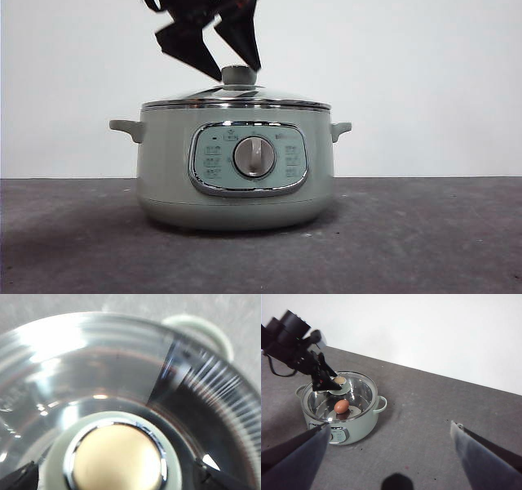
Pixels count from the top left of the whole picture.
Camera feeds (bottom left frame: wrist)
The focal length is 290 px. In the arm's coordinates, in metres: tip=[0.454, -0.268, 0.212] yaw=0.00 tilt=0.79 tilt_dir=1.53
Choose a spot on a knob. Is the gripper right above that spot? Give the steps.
Knob: at (114, 478)
Spot straight below the gripper: (115, 469)
Offset right in the image ≈ 0.000 m
Offset up in the image ≈ -0.004 m
Image right, in the arm's axes = (cos(yaw), sin(yaw)) = (cos(0.00), sin(0.00)) = (1.000, 0.000)
Image up, in the arm's axes = (-sin(yaw), cos(yaw)) = (0.000, 1.000)
Move = offset right × image right + offset up × image up = 0.000 × (1.000, 0.000) + (-0.004) × (0.000, 1.000) = (0.000, -0.004) m
Target = tip + move = (0.454, -0.268) + (0.000, -0.004) = (0.454, -0.272) m
Length of the move = √(0.000² + (-0.004)²) = 0.004 m
Lined up (within 0.02 m)? 0.004 < 0.02, so yes
